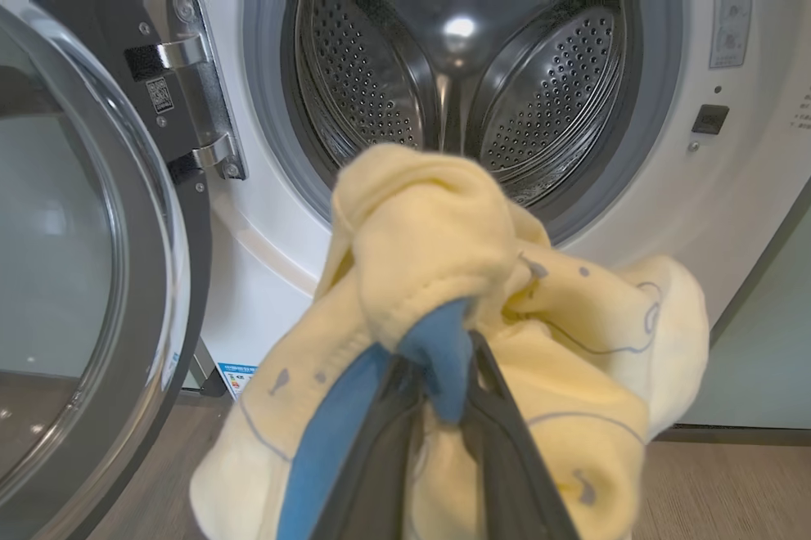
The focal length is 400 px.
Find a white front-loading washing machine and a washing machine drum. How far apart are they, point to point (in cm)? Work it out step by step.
White front-loading washing machine: at (147, 123), depth ≈ 25.8 cm
Washing machine drum: at (500, 83), depth ≈ 33.9 cm
Offset in the image plane ≈ 25.1 cm
Depth offset = 33.9 - 25.8 = 8.1 cm
Straight-line distance = √(offset in the image plane² + depth offset²) = √(25.1² + 8.1²) = 26.4 cm
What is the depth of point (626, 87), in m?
0.308
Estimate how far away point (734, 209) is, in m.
0.344
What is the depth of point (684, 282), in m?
0.143
